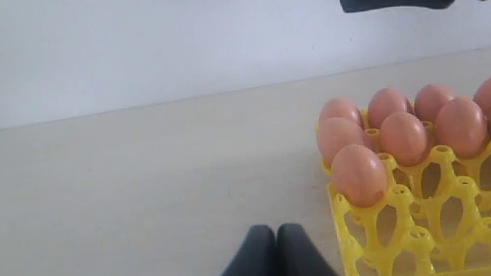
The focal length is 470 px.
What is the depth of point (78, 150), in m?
0.601
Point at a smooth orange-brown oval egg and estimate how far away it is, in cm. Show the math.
Pixel: (336, 133)
Endpoints: (318, 147), (361, 128)
Span in the image = √((361 − 318)² + (147 − 128)²) = 47 px
True span ≈ 4.1 cm
Distance = focal length × true span / span in the image = 470 × 4.1 / 47 = 41.0 cm
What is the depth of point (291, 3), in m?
0.630
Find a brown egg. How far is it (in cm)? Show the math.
Pixel: (359, 176)
Endpoints: (337, 153), (381, 197)
Span in the image = √((381 − 337)² + (197 − 153)²) = 62 px
True span ≈ 4.6 cm
Distance = focal length × true span / span in the image = 470 × 4.6 / 62 = 34.9 cm
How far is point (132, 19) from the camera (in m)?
0.622
